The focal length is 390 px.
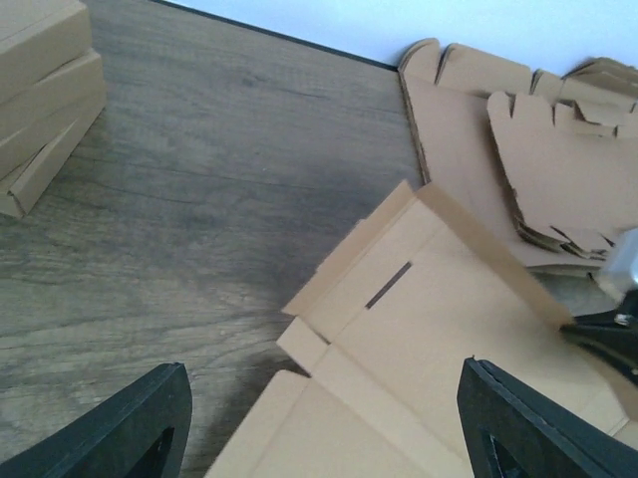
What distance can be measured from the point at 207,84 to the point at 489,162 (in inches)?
14.71

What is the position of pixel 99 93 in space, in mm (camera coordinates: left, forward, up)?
(181, 312, 121)

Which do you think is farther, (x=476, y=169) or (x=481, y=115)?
(x=481, y=115)

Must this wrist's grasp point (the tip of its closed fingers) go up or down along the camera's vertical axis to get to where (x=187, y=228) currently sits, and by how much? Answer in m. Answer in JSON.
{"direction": "up", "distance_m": 0.047}

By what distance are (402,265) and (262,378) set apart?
0.465ft

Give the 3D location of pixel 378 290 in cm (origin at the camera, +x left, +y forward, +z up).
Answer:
(-4.1, 29.4, -3.6)

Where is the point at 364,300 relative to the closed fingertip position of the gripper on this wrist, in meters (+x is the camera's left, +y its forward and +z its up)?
(-0.030, 0.199, -0.009)

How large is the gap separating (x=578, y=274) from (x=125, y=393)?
57.3 centimetres

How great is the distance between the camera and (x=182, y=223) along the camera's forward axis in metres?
0.341

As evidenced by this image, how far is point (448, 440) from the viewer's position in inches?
12.12

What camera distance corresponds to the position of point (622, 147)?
2.122ft

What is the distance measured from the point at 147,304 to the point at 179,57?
280 millimetres

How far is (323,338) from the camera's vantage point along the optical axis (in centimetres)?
29.8

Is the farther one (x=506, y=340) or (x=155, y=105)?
(x=155, y=105)

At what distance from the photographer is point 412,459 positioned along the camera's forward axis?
0.986 ft

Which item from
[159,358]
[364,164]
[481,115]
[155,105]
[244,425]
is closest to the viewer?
[244,425]

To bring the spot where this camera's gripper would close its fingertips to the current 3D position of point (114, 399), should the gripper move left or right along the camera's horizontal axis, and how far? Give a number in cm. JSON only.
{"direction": "left", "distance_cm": 4.0}

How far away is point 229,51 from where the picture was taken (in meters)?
0.456

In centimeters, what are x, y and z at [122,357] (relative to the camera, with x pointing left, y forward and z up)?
(14.5, 27.9, -8.3)

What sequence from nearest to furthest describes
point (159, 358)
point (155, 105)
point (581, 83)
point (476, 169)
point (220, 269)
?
point (159, 358) < point (220, 269) < point (155, 105) < point (476, 169) < point (581, 83)

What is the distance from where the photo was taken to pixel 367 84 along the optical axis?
525mm

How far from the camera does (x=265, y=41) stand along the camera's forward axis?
0.487 metres

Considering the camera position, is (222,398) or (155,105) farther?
(155,105)

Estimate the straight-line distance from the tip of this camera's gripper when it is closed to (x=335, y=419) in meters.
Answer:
0.221

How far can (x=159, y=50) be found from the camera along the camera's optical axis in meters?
0.418

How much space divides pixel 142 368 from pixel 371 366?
17.0 cm

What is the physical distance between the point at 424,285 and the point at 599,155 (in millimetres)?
509
